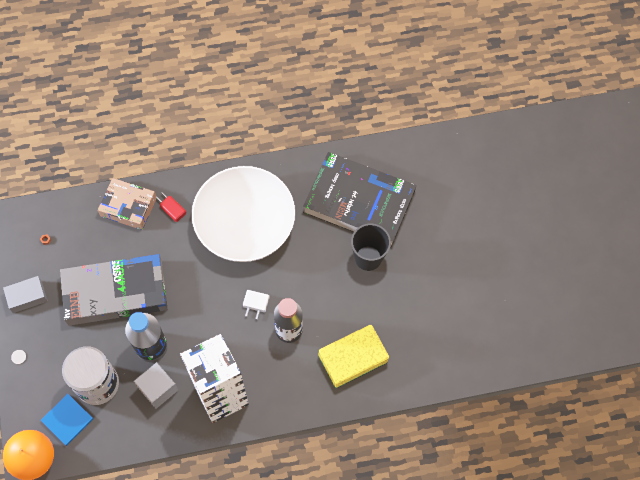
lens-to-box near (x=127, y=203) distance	1.83 m
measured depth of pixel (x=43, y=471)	1.64 m
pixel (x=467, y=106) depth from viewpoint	2.98 m
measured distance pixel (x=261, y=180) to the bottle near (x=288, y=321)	0.30 m
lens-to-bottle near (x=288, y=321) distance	1.67 m
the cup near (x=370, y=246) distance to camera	1.83 m
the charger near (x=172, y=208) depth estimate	1.84 m
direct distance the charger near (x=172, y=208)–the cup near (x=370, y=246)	0.36 m
